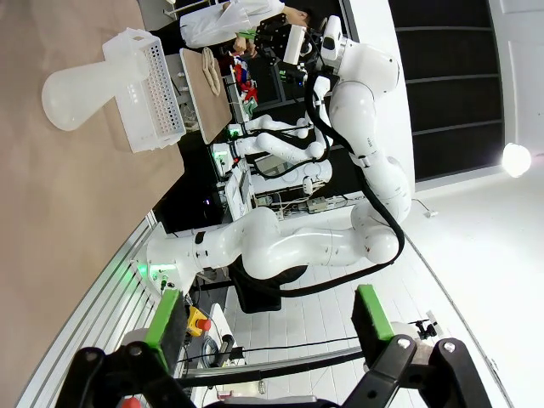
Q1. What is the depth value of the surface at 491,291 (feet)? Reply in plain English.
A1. The distance between the lens and the surface at 491,291 is 7.9 feet.

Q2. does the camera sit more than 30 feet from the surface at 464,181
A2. Nope

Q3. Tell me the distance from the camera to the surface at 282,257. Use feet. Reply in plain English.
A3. Seen from the camera, the surface at 282,257 lies at a depth of 2.5 feet.

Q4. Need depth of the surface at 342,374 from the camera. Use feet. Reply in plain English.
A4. The surface at 342,374 appears at a camera distance of 7.4 feet.

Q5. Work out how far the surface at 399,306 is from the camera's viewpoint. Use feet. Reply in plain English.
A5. The range from the camera to the surface at 399,306 is 8.9 feet.

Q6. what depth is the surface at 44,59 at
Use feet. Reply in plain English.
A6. Along the camera's viewing axis, the surface at 44,59 is 1.2 feet out.

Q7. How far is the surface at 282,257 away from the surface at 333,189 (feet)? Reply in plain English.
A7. Going straight from the surface at 282,257 to the surface at 333,189 covers 14.6 feet.

